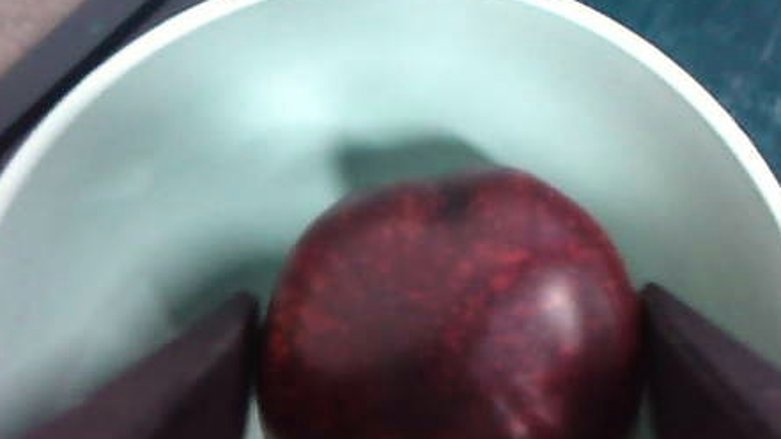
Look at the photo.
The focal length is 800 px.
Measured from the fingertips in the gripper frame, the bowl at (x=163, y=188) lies 5.0 centimeters to the left, 1.1 centimeters up and 2.1 centimeters forward.
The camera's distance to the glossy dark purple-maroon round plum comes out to 9.7 centimeters.
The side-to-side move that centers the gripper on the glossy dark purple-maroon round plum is 0.1 centimeters to the left.
